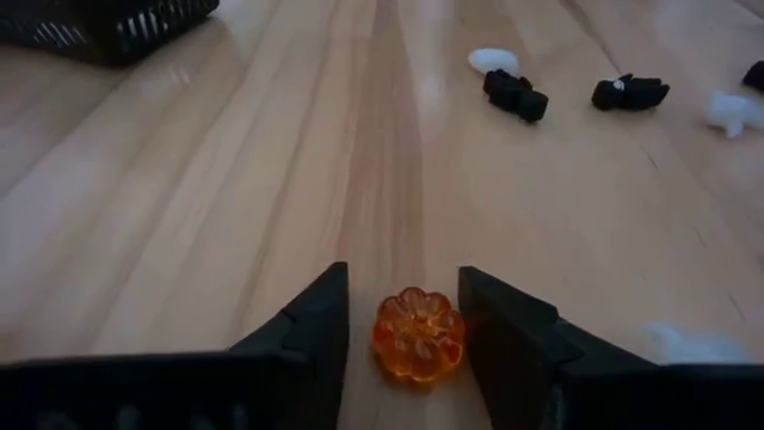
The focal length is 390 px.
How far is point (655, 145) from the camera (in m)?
0.149
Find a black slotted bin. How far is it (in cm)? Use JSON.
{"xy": [102, 31], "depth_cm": 15.6}
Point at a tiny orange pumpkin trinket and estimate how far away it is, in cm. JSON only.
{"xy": [418, 338], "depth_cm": 8.8}
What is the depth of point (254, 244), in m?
0.110
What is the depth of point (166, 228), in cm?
11.2
